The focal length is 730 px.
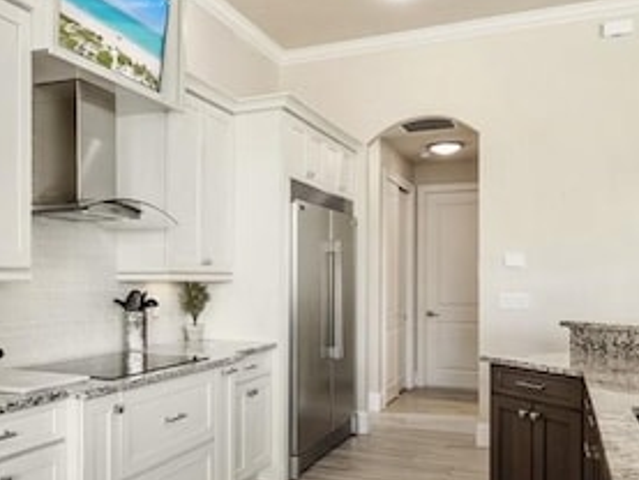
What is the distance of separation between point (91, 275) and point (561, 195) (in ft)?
11.7

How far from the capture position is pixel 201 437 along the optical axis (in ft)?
11.4

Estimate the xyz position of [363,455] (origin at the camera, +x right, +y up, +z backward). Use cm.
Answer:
(29, -154, -530)

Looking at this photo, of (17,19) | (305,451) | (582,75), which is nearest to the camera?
(17,19)

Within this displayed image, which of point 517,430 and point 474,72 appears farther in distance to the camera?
point 474,72

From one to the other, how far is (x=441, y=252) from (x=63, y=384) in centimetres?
665

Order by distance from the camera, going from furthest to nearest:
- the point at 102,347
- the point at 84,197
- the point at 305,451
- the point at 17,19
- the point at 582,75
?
1. the point at 582,75
2. the point at 305,451
3. the point at 102,347
4. the point at 84,197
5. the point at 17,19

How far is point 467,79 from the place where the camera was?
5.99 m

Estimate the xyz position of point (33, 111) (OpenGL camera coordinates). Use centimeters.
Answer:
(-120, 54, -295)

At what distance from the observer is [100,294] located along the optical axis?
3757 millimetres

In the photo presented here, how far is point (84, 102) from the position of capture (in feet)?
10.1

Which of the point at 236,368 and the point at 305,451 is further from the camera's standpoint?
the point at 305,451

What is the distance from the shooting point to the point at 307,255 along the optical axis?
480 centimetres

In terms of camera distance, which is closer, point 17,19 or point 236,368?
point 17,19

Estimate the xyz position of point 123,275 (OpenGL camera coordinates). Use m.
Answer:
(-1.08, -0.20, -3.92)

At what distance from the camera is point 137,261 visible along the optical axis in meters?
3.93

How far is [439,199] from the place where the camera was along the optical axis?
8838 millimetres

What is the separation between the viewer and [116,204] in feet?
10.6

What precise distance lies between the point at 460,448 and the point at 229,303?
2.17 metres

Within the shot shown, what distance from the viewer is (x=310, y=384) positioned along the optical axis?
4.83 meters

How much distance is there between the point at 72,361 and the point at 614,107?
420 centimetres

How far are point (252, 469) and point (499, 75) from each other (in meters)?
3.50

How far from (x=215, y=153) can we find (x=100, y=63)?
148 centimetres
